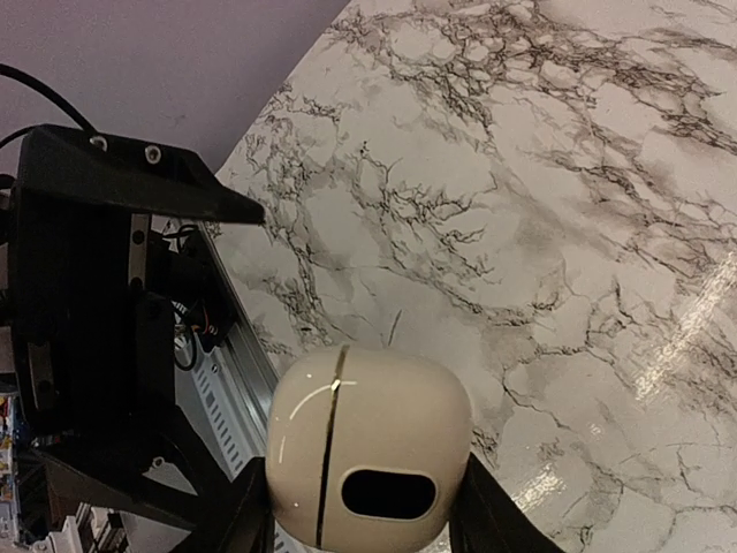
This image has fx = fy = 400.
How far is point (174, 157) from me, looking through this camera, in m? Roughly is fine. Number only.
0.13
Given 1m, is point (362, 24) nearer the camera than that?
Yes.
what is distance of point (23, 141) to the camera
(in m) Roughly is fine. Number only.
0.09
What depth does the camera see point (121, 286) at, in m? Roughly is fine. Number only.
0.14
Point (495, 77): less than 0.4m from camera?
Yes.
What's the camera's distance to point (666, 113), in m? Roughly is fine. Number only.
0.21
How far does point (599, 369) lie from the point of view of this shot, in m? Roughly is fine. Number only.
0.21
